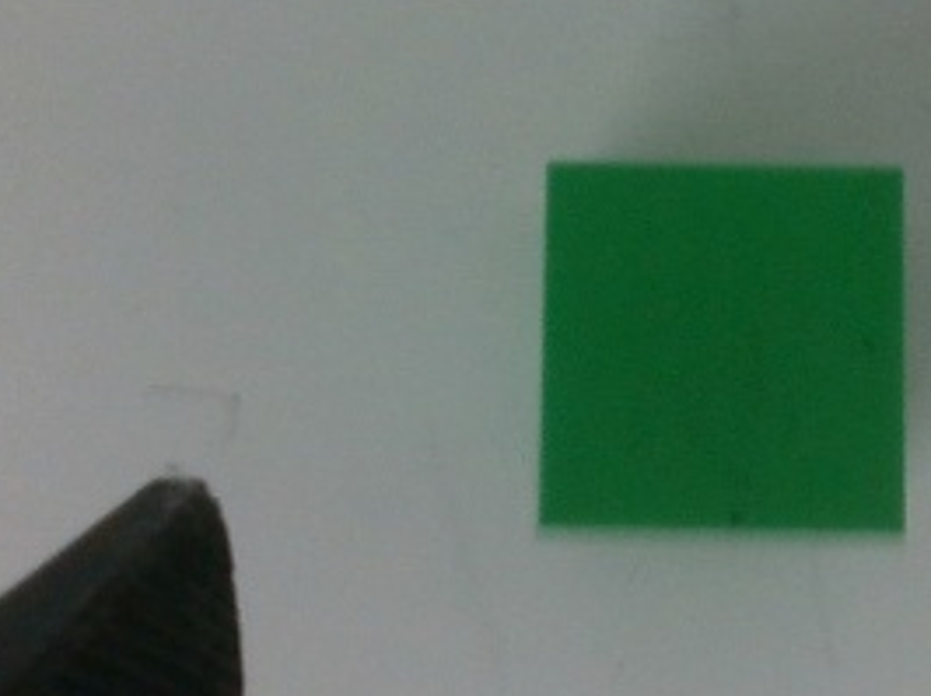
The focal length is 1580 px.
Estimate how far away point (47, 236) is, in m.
0.263
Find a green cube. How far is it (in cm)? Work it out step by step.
Location: (722, 348)
Endpoints: (722, 166), (722, 529)
Size in pixels = 529 - 166 = 363 px
True size ≈ 4.9 cm
Distance from the camera = focal length × true size / size in pixels = 1580 × 4.9 / 363 = 21.3 cm
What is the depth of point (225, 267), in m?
0.261
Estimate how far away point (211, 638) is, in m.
0.113
